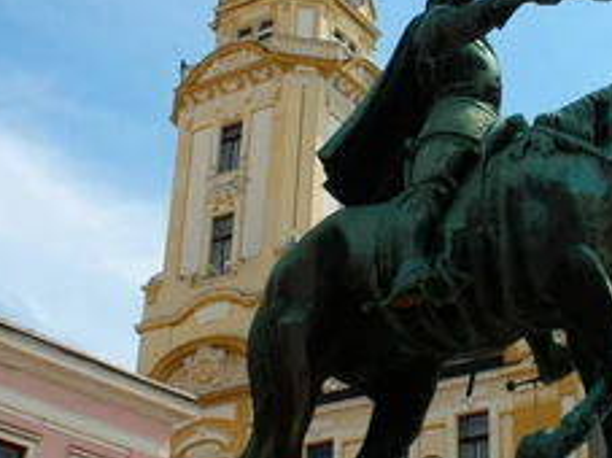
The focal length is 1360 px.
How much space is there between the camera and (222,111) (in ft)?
135

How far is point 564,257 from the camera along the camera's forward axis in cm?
622

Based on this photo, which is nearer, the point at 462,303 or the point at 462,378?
the point at 462,303

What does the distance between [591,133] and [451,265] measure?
942 millimetres

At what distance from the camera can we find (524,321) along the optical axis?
6.56 meters

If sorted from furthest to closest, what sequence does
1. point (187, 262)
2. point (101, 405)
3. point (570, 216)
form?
point (187, 262)
point (101, 405)
point (570, 216)

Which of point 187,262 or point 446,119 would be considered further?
point 187,262

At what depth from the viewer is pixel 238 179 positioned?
39334 mm

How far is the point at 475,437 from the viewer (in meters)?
31.3

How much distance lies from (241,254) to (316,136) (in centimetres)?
406

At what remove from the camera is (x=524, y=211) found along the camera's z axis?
6.36 m

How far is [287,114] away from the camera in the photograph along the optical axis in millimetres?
39160

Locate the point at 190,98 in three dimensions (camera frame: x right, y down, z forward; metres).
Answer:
(-3.54, -4.03, 42.32)

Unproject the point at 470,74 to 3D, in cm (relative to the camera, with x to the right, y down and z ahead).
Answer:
(89, -84, 730)

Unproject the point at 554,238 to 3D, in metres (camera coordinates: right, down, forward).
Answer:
(1.15, 0.05, 6.24)

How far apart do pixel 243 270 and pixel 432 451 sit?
27.6 feet

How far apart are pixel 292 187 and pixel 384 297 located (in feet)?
103

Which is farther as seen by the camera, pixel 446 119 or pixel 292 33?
pixel 292 33

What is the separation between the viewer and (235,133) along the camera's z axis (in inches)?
1601

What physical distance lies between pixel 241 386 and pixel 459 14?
1138 inches

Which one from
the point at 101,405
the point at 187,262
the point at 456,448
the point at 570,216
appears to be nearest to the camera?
the point at 570,216

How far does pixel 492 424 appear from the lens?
31076 millimetres

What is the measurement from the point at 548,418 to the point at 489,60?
77.5 ft
